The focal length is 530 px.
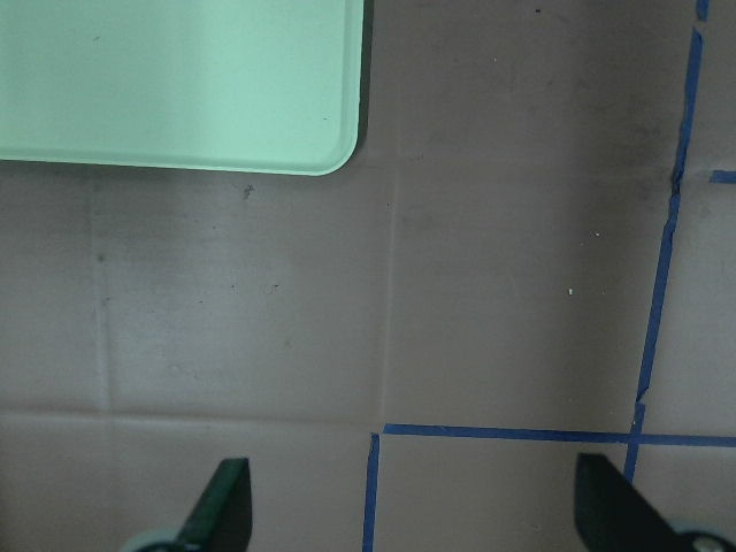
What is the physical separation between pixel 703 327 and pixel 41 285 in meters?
0.568

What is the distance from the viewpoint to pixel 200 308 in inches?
18.00

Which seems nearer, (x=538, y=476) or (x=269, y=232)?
(x=269, y=232)

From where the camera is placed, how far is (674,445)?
0.484 meters

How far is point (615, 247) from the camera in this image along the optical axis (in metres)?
0.446

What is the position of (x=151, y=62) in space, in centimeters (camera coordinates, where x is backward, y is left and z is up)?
(-41.3, 16.9, 16.7)

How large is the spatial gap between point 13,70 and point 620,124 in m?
0.480

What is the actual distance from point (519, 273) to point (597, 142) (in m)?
0.121

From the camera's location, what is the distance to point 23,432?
1.578 feet

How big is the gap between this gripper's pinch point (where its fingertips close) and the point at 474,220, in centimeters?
30.9

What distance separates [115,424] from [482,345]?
1.099 feet

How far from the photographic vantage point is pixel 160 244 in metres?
0.445

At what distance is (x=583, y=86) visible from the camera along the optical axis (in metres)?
0.419

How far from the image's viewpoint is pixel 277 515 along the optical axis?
49.9 centimetres

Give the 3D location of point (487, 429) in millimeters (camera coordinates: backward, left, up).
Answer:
(-481, -106, -137)

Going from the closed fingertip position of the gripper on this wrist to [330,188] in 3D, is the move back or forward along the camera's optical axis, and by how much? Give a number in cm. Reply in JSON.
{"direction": "forward", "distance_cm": 27.5}

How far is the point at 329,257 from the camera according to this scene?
44.8 centimetres

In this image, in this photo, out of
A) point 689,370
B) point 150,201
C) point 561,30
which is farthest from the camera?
point 689,370

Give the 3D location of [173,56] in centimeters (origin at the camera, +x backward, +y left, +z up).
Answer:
(-41.3, 15.2, 17.1)

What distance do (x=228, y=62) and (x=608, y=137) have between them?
0.307m

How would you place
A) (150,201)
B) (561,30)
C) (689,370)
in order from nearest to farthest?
(561,30) → (150,201) → (689,370)

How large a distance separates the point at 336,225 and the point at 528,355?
20.1 cm

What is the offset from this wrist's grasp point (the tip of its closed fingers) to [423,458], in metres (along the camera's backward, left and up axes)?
(-0.326, -0.037, -0.107)

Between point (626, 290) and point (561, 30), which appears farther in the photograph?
point (626, 290)

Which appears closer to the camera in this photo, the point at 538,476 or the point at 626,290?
the point at 626,290

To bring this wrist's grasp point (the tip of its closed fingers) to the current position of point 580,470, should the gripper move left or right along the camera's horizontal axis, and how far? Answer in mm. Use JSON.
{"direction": "right", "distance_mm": 44}

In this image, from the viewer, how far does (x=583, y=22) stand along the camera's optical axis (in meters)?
0.409
